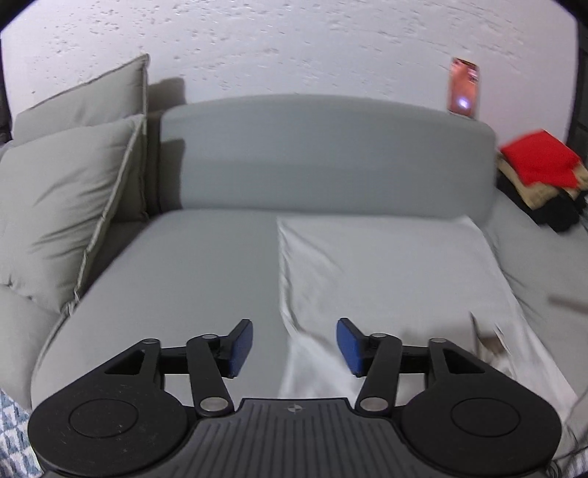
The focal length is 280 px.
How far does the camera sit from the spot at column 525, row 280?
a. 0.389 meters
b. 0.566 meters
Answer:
a.
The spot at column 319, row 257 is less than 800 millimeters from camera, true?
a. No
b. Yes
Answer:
b.
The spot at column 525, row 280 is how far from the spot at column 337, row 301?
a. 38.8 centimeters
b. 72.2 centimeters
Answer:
a.
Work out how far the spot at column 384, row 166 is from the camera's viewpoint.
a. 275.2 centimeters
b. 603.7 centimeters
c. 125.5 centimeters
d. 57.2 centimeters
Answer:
d.
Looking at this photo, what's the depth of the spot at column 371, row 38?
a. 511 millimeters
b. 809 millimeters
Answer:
a.
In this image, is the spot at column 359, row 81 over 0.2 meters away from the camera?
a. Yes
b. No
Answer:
a.
